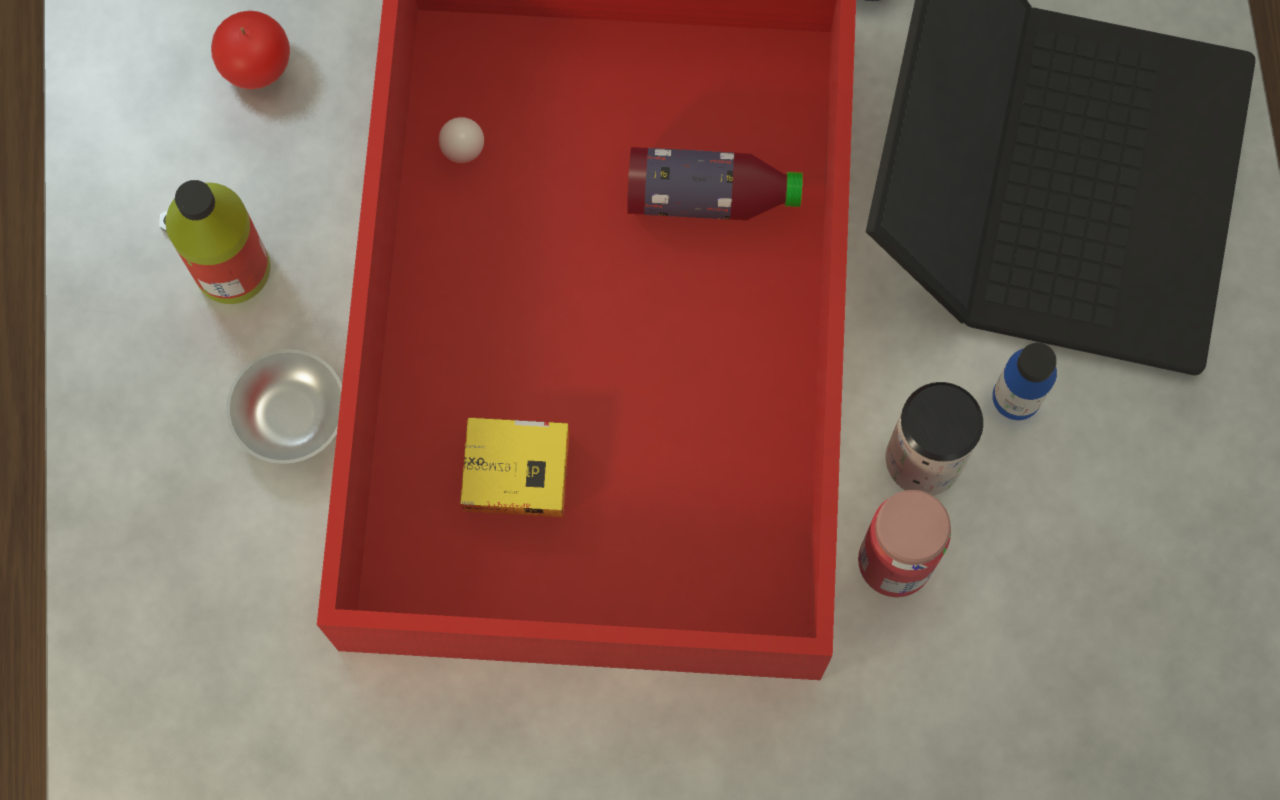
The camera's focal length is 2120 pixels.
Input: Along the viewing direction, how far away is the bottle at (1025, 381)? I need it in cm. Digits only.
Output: 173
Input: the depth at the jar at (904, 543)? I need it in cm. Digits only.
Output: 165
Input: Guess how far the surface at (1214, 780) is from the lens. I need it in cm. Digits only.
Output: 173
